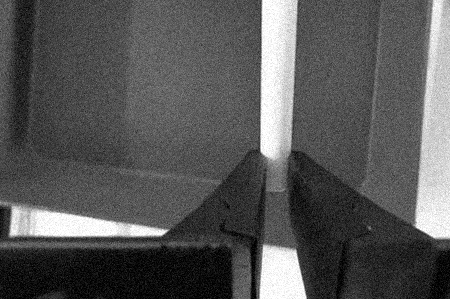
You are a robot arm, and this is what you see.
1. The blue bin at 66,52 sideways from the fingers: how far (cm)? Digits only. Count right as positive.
-14.2
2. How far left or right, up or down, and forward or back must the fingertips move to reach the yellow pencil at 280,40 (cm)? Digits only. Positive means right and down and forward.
[-0.2, -4.0, 0.0]
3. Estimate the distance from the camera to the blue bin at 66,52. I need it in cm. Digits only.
24.8
